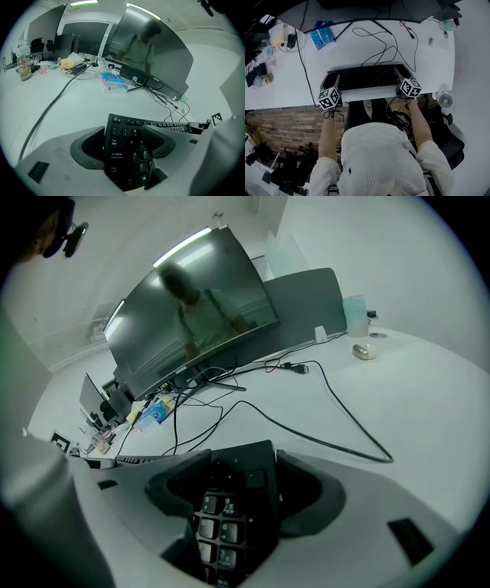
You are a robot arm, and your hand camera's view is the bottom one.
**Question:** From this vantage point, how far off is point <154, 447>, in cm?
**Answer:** 24.2 cm

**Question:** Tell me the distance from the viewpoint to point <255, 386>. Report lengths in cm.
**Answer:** 27.7 cm

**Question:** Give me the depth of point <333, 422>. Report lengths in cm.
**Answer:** 12.0 cm

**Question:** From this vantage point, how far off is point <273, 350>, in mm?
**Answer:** 387 mm

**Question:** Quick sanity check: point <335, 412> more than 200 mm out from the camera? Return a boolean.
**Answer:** False

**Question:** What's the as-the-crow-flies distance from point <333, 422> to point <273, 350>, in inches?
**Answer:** 12.9 in

